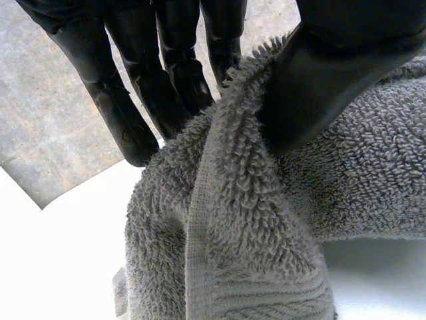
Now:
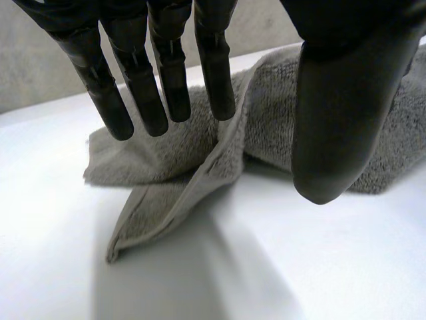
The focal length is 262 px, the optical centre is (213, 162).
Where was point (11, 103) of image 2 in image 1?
[56, 191]
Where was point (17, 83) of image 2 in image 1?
[57, 171]
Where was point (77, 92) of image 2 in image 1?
[112, 163]
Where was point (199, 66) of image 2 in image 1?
hidden
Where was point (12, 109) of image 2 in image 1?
[58, 195]
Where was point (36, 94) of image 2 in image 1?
[75, 176]
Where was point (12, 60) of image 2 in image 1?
[50, 151]
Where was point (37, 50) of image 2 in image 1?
[69, 135]
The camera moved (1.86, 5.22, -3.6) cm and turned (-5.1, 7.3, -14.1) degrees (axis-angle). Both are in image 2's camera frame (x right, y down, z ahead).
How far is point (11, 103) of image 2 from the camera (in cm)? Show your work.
Same point in image 1: (56, 191)
Lens distortion: small
Corrected for the turn = (56, 191) rotated by (5.1, -7.3, 14.1) degrees = (7, 122)
Disparity in y = 122 - 103 = 19 px
Pixels from centre = 122 - 162 = -40 px
Depth = (focal length × move down - pixels from centre × move ahead) / disparity = (262 × 5.22 - (-40) × (-3.6)) / 19 = (1367.64 - 144) / 19 = 1223.64 / 19 = 64.4 cm
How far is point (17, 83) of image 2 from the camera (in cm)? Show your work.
Same point in image 1: (57, 171)
Lens distortion: small
Corrected for the turn = (57, 171) rotated by (5.1, -7.3, 14.1) degrees = (12, 101)
Disparity in y = 101 - 83 = 18 px
Pixels from centre = 101 - 162 = -61 px
Depth = (focal length × move down - pixels from centre × move ahead) / disparity = (262 × 5.22 - (-61) × (-3.6)) / 18 = (1367.64 - 219.6) / 18 = 1148.04 / 18 = 63.8 cm
